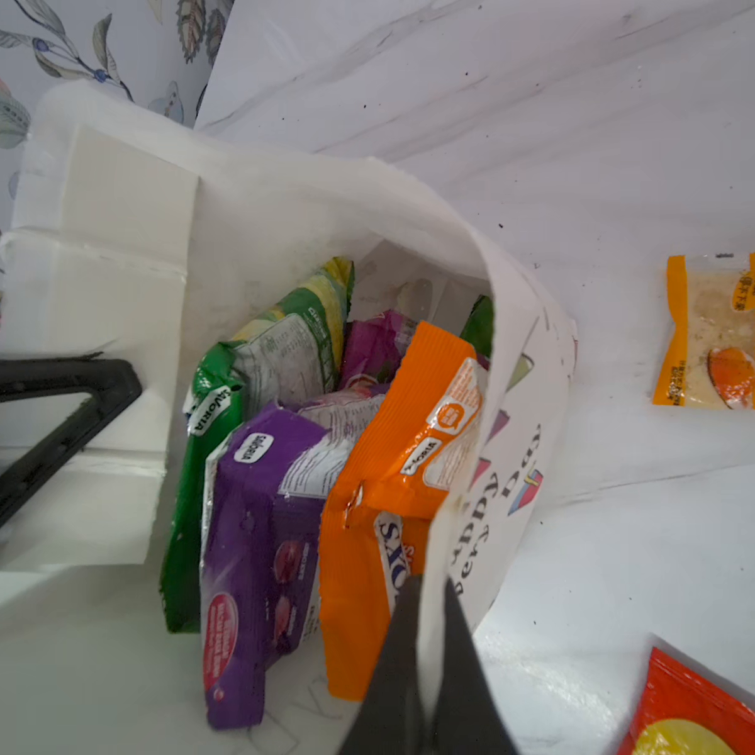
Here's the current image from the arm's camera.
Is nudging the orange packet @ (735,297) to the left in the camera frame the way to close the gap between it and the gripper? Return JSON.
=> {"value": "yes"}
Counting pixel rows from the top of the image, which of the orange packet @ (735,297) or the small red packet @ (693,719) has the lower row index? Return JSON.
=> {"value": "the orange packet"}
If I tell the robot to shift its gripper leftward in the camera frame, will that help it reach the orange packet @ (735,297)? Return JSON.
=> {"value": "no"}
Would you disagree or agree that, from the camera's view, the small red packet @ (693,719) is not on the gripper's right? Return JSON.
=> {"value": "disagree"}
